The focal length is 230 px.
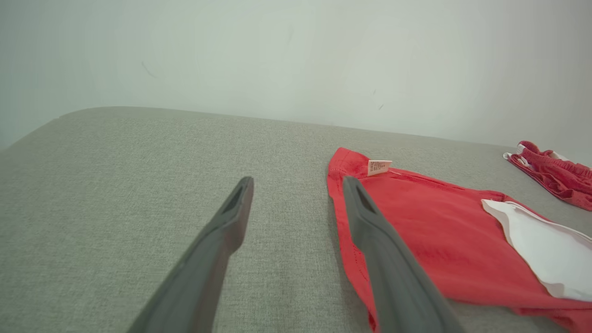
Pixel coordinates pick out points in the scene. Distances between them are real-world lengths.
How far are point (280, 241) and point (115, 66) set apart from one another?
0.549 metres

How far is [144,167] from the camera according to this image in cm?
25.1

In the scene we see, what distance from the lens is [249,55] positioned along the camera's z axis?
49.3cm

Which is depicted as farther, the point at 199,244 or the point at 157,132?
the point at 157,132

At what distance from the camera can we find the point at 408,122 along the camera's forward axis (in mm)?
614

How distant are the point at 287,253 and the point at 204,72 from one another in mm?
462

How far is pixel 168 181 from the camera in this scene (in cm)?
23.7

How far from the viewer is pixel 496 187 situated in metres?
0.325

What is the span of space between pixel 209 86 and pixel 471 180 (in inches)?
21.15

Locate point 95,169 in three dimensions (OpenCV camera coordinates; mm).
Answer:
(-216, 10, 241)

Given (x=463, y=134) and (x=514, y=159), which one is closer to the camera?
(x=514, y=159)

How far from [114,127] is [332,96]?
1.443 ft

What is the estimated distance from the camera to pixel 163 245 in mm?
181

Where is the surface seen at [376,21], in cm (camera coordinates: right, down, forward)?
(17.6, -29.3, 47.1)

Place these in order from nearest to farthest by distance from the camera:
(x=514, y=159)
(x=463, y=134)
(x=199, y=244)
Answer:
(x=199, y=244) < (x=514, y=159) < (x=463, y=134)

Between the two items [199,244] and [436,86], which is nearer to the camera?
[199,244]

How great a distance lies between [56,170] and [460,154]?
0.587 meters

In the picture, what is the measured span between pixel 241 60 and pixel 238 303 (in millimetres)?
473

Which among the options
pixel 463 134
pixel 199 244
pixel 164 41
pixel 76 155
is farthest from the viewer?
pixel 463 134

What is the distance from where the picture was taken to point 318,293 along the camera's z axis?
17.0 cm

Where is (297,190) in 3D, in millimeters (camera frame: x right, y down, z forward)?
(4, 33, 249)

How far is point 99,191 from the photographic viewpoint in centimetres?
21.8

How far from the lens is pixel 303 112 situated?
0.577 m
